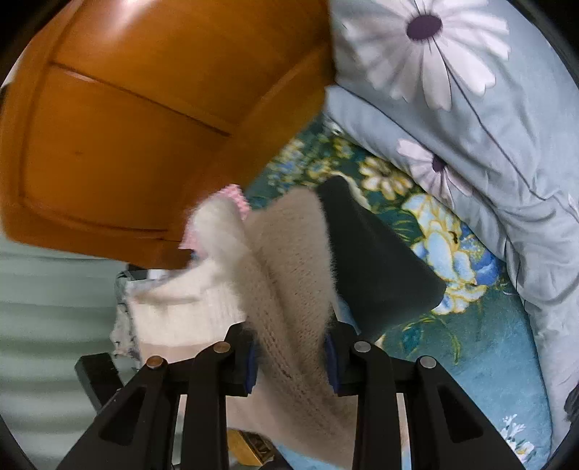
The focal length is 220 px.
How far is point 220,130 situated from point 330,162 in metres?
0.210

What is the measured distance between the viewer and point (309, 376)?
0.087 metres

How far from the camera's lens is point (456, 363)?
233 mm

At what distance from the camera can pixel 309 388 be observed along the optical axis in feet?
0.276

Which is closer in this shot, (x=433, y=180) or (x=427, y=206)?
(x=433, y=180)

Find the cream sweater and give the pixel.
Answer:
[285, 274]

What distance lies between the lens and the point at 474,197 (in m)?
0.207

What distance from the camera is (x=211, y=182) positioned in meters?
0.438

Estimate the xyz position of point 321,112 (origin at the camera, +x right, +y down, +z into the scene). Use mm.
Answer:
(71, -287, 406)

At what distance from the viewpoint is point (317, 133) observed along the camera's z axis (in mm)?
408

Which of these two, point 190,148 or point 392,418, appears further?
point 190,148

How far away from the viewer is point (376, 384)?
5.6 cm

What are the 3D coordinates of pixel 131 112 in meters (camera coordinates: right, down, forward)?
(-0.232, -0.198, 0.221)

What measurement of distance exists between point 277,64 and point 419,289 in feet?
1.253

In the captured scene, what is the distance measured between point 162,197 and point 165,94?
21.3 cm

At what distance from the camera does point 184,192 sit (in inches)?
16.34

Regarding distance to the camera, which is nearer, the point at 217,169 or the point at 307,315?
the point at 307,315

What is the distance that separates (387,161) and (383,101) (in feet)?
0.367
